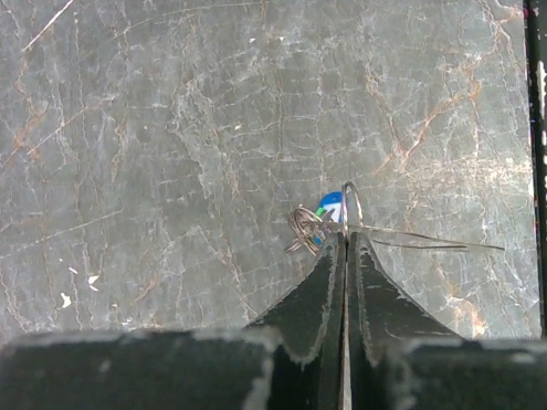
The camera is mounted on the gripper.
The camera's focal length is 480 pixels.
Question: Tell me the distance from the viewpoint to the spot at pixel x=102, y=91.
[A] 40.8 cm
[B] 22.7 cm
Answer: [A] 40.8 cm

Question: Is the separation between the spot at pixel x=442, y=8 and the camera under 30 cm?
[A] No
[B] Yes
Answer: [A] No

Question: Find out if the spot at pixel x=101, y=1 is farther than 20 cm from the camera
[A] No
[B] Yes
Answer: [B] Yes

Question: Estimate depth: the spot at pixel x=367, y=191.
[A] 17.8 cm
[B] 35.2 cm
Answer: [B] 35.2 cm

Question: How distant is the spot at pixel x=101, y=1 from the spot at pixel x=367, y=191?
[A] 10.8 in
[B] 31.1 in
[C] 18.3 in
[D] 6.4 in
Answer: [A] 10.8 in

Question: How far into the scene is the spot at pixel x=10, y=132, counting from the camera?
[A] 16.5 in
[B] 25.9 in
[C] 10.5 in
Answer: [A] 16.5 in

